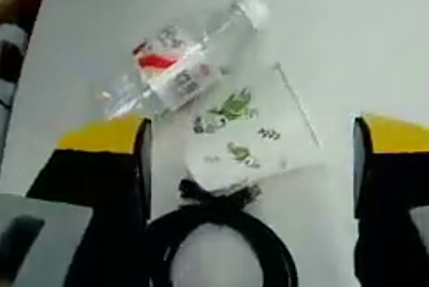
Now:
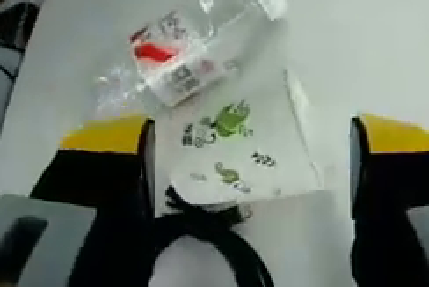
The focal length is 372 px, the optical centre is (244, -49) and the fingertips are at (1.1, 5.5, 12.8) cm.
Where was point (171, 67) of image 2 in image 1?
[173, 73]
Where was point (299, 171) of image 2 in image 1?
[302, 141]
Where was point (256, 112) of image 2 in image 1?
[257, 97]
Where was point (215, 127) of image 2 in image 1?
[222, 114]
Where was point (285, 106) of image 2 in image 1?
[281, 89]
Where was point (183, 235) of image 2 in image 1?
[203, 222]
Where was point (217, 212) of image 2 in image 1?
[227, 195]
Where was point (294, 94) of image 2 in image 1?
[288, 78]
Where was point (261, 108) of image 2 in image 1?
[260, 94]
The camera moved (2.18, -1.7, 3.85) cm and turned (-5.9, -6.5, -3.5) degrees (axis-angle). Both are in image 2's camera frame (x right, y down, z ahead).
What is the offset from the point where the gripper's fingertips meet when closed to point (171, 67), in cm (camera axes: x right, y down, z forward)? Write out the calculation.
Match in image 1: (173, 73)
Lens distortion: small
Corrected for the turn = (173, 73) rotated by (5.9, 6.5, 3.5) degrees = (211, 27)
Disparity in x = 211 − 171 = 40 px
Pixels from centre = 211 − 244 = -33 px
Depth = (focal length × move right − pixels from centre × move ahead) / disparity = (372 × 2.18 − (-33) × 3.85) / 40 = (810.96 − (-127.05)) / 40 = 938.01 / 40 = 23.5 cm
Right of the camera ≈ -4.8 cm
Down from the camera ≈ 7.7 cm
From the fingertips = (right, down, depth) − fingertips = (-4.8, 7.7, 23.5) − (1.1, 5.5, 12.8) = (-5.9, 2.2, 10.7) cm
Between the fingers? no
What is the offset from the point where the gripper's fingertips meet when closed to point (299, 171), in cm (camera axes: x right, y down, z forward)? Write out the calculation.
Match in image 1: (302, 141)
Lens distortion: too large to triangulate
Depth by eye ≈ 15.7 cm
Right of the camera ≈ 2.7 cm
Down from the camera ≈ 10.8 cm
From the fingertips = (right, down, depth) − fingertips = (2.7, 10.8, 15.7) − (1.1, 5.5, 12.8) = (1.6, 5.3, 2.9) cm
Between the fingers? no
